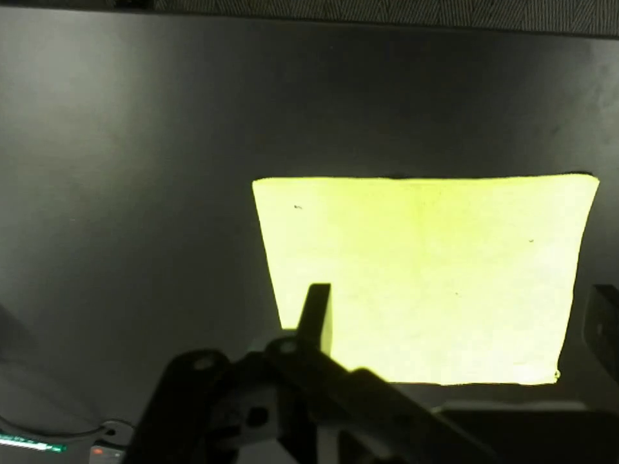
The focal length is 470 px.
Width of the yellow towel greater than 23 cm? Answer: yep
